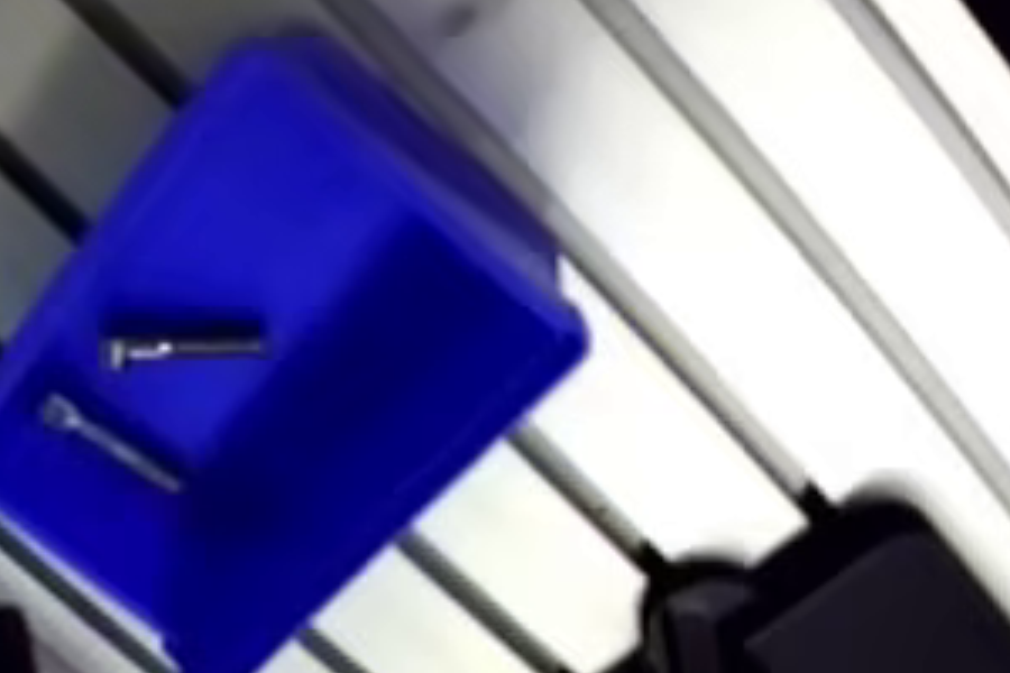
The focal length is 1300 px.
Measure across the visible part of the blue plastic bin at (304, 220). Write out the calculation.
Actual span ~ 10.0 cm
Opposite edges: (88, 239), (416, 512)
Apparent span = sqrt((416 - 88)**2 + (512 - 239)**2) = 427 px
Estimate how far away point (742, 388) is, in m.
0.369
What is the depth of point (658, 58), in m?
0.332
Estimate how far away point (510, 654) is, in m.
0.413
